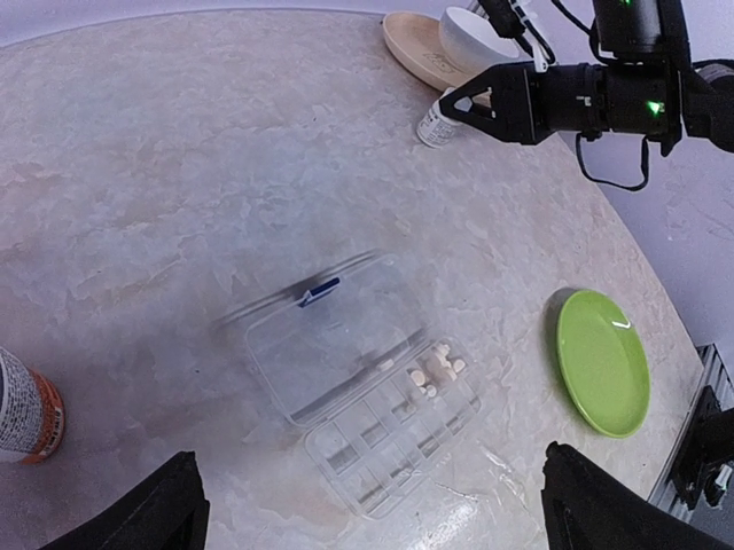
Q: If I put my fingers on the left side of the amber bottle located at (25, 407), from the camera's view, are they between the amber bottle located at (25, 407) and the small white bottle located at (436, 124)?
A: No.
Q: Would a rightward swipe starting at the small white bottle located at (436, 124), as seen by the camera, head toward the amber bottle located at (25, 407)?
A: No.
Q: If this photo were flipped upside down, would the amber bottle located at (25, 407) appear above the small white bottle located at (436, 124)?
A: Yes.
Q: Suppose a person claims the amber bottle located at (25, 407) is closer to the lens than the small white bottle located at (436, 124). Is that person right or wrong?
A: Right.
Q: Would the amber bottle located at (25, 407) lead if the amber bottle located at (25, 407) and the small white bottle located at (436, 124) got reeled in toward the camera together?
A: Yes.
